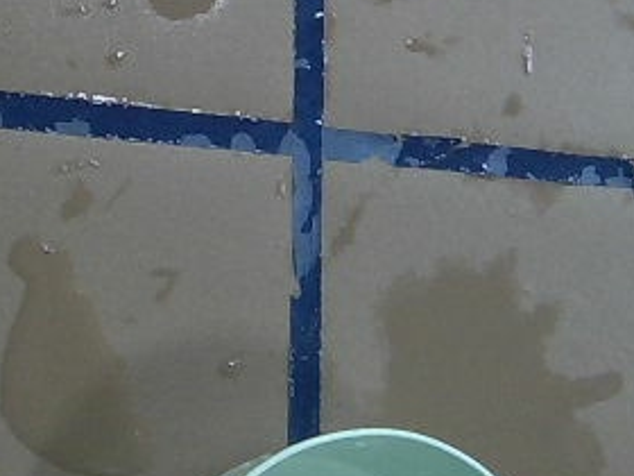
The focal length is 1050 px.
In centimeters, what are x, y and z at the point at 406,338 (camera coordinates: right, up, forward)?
(2.7, -3.1, 32.6)

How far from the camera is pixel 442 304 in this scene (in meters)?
0.33

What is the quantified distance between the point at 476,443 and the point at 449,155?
90 mm

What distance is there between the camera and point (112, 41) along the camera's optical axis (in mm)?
289

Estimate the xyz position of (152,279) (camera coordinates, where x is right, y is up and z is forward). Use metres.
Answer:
(-0.045, -0.012, 0.290)

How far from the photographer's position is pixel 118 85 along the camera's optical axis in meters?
0.29

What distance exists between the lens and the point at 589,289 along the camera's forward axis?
1.184ft

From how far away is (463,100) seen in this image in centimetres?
34.3

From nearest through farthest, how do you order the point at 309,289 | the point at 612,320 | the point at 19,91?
the point at 19,91 < the point at 309,289 < the point at 612,320

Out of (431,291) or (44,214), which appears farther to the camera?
(431,291)

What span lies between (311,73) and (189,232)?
0.206ft

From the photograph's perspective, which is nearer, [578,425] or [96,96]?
[96,96]

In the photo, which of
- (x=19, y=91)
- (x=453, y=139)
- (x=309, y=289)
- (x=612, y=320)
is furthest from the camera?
(x=612, y=320)

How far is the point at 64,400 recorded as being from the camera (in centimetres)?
27.5

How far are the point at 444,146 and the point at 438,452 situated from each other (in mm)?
104

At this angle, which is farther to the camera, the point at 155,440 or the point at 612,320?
the point at 612,320

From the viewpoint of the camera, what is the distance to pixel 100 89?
0.29 meters

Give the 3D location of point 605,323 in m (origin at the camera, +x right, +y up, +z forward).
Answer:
(0.094, -0.028, 0.363)

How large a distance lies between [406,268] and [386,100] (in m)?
0.05

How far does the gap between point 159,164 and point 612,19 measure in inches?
6.86

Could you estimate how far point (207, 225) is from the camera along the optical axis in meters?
0.30

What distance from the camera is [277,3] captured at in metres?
0.32

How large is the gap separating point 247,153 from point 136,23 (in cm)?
4.9
